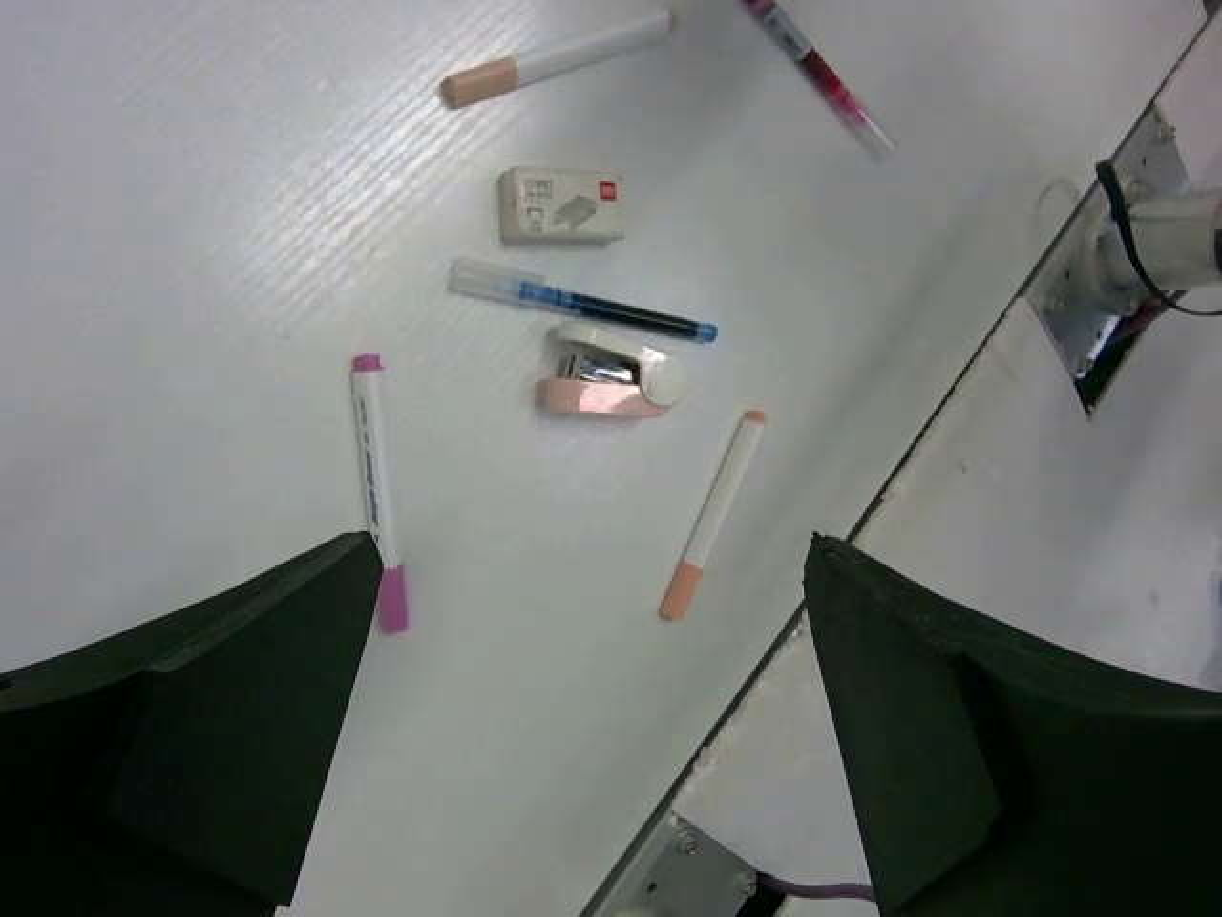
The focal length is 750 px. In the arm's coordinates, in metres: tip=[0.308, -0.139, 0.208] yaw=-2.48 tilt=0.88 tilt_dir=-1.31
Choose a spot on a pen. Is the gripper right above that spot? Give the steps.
Pen: at (478, 277)
Spot straight below the gripper: (403, 469)
Offset right in the image ≈ 0.034 m
Offset up in the image ≈ 0.084 m
Image right, in the arm's axes = (cos(yaw), sin(yaw)) = (cos(-2.48), sin(-2.48)) = (-0.789, -0.614)
Image up, in the arm's axes = (-sin(yaw), cos(yaw)) = (0.614, -0.789)
Move = offset right * image right + offset up * image up = 0.034 * (-0.789, -0.614) + 0.084 * (0.614, -0.789) = (0.025, -0.087) m
New position = tip + move = (0.308, -0.139) + (0.025, -0.087) = (0.333, -0.226) m
Length of the move = sqrt(0.025^2 + (-0.087)^2) = 0.091 m
Lined up (within 0.02 m)? 0.091 >= 0.02, so no
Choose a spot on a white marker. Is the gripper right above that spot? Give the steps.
White marker: at (367, 367)
Spot straight below the gripper: (403, 469)
Offset right in the image ≈ -0.015 m
Offset up in the image ≈ 0.044 m
Image right, in the arm's axes = (cos(yaw), sin(yaw)) = (cos(-2.48), sin(-2.48)) = (-0.789, -0.614)
Image up, in the arm's axes = (-sin(yaw), cos(yaw)) = (0.614, -0.789)
Move = offset right * image right + offset up * image up = -0.015 * (-0.789, -0.614) + 0.044 * (0.614, -0.789) = (0.039, -0.026) m
New position = tip + move = (0.308, -0.139) + (0.039, -0.026) = (0.347, -0.165) m
Length of the move = sqrt(0.039^2 + (-0.026)^2) = 0.047 m
Lined up (within 0.02 m)? 0.047 >= 0.02, so no
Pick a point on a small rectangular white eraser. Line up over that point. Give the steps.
Small rectangular white eraser: at (548, 205)
Spot straight below the gripper: (403, 469)
Offset right in the image ≈ 0.065 m
Offset up in the image ≈ 0.117 m
Image right, in the arm's axes = (cos(yaw), sin(yaw)) = (cos(-2.48), sin(-2.48)) = (-0.789, -0.614)
Image up, in the arm's axes = (-sin(yaw), cos(yaw)) = (0.614, -0.789)
Move = offset right * image right + offset up * image up = 0.065 * (-0.789, -0.614) + 0.117 * (0.614, -0.789) = (0.021, -0.132) m
New position = tip + move = (0.308, -0.139) + (0.021, -0.132) = (0.329, -0.271) m
Length of the move = sqrt(0.021^2 + (-0.132)^2) = 0.134 m
Lined up before moving (within 0.02 m)? 0.134 >= 0.02, so no
